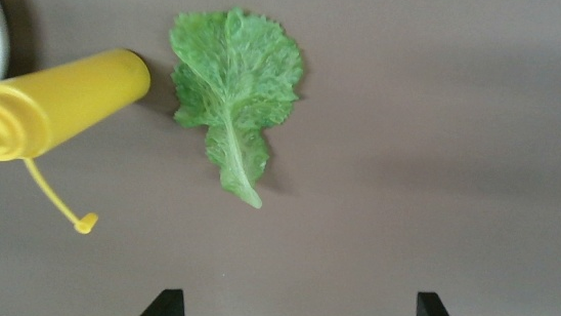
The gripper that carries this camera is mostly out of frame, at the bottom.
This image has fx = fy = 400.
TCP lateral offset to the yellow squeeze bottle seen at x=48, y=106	left by 0.16 metres
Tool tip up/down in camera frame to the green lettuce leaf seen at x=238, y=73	up
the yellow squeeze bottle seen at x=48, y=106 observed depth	0.24 metres
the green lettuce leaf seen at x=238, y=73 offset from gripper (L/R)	left by 0.07 metres
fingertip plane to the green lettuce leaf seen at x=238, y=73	0.19 metres
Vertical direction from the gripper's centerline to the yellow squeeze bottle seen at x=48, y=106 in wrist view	up
